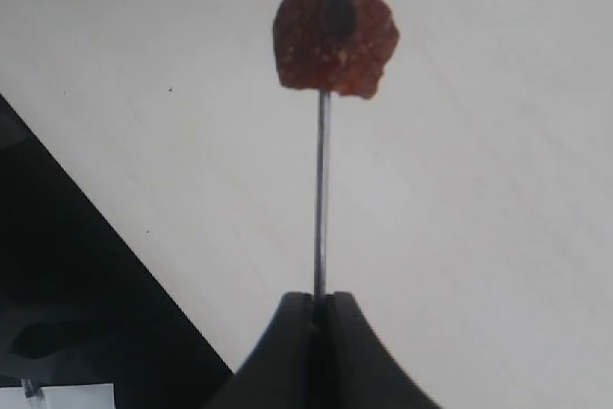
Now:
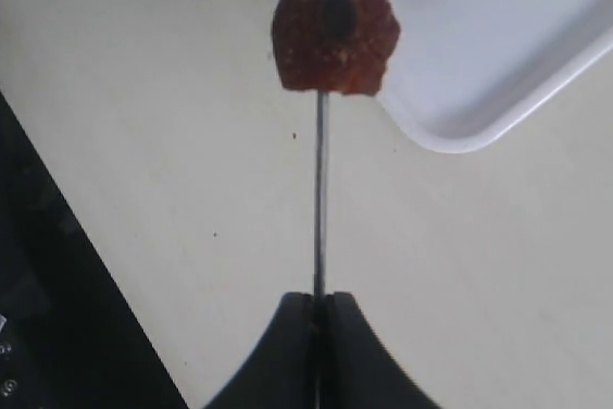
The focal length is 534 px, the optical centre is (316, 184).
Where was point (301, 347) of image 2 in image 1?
on the gripper
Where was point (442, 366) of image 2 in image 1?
[423, 174]
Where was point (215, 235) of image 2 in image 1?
[168, 86]
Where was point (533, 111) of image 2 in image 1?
out of view
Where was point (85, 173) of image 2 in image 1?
[7, 41]
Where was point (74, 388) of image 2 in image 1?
[20, 281]
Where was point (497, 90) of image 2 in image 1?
out of view
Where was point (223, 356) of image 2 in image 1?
[188, 213]
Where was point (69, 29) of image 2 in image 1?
out of view
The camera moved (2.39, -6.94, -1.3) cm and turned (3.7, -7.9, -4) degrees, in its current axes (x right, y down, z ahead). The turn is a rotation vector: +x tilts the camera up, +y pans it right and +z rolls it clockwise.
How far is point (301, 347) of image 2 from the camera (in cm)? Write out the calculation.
Match in image 1: it moves with the camera, so can't triangulate
Estimated depth ≈ 9.2 cm
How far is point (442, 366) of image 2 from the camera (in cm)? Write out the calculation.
Match in image 1: (423, 174)
Lens distortion: small
Corrected for the turn = (423, 174) rotated by (-3.7, 7.9, 4) degrees = (502, 219)
Shift in y = 219 - 366 = -147 px
Pixels from centre = 219 - 184 = 35 px
Depth = (focal length * move down - pixels from centre * move ahead) / shift = (534 * (-6.94) - 35 * (-1.3)) / (-147) = (-3705.96 - (-45.5)) / (-147) = -3660.46 / (-147) = 24.9 cm
